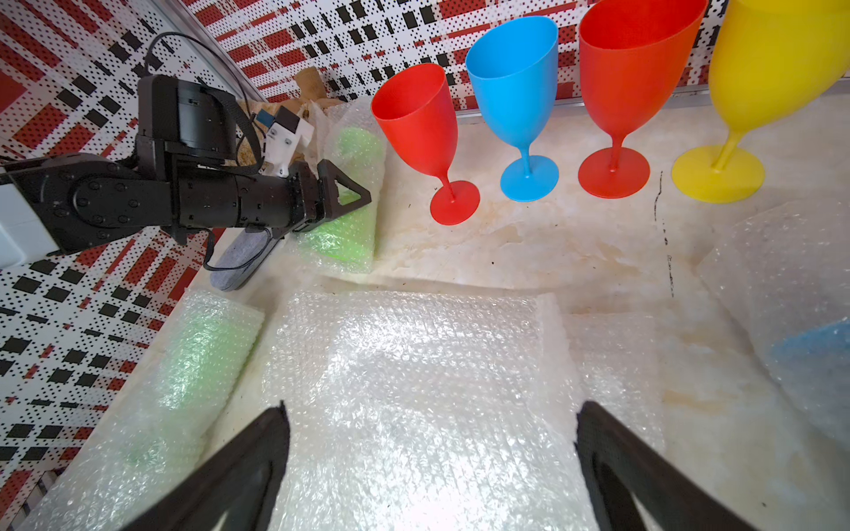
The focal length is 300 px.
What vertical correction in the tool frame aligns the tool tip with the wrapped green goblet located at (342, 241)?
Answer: 6.5 cm down
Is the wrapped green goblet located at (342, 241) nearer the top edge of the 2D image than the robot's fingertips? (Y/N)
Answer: Y
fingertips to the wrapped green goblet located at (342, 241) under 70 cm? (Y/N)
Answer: Y
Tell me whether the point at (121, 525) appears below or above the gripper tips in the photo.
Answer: below
